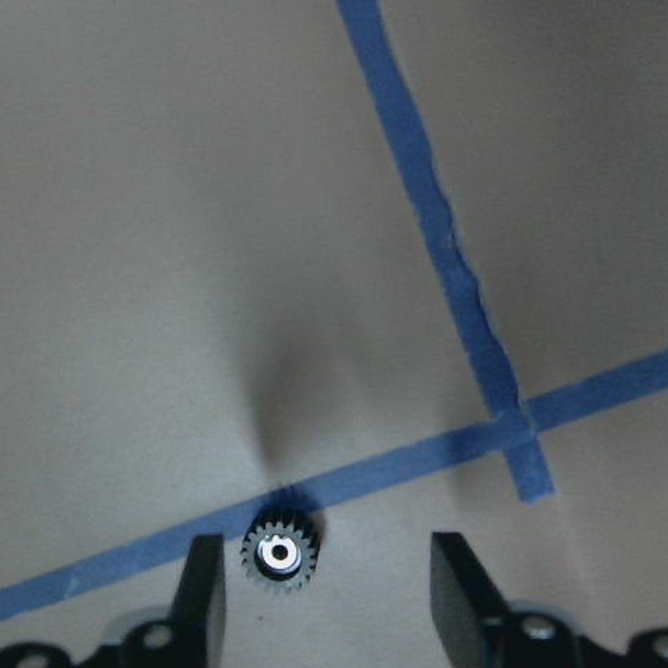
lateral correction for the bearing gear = Left by 1.1 cm
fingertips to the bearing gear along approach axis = 2.4 cm
